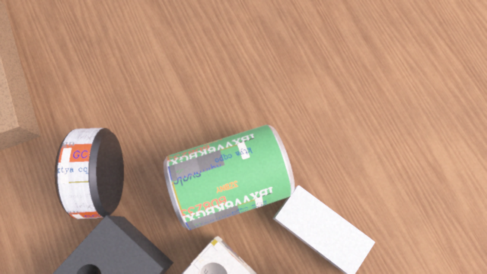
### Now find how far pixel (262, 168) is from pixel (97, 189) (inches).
6 inches

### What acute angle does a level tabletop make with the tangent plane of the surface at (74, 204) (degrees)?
48 degrees

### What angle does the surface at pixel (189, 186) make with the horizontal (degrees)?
4 degrees

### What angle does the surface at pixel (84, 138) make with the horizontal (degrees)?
37 degrees

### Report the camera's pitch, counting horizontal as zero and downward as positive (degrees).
76 degrees

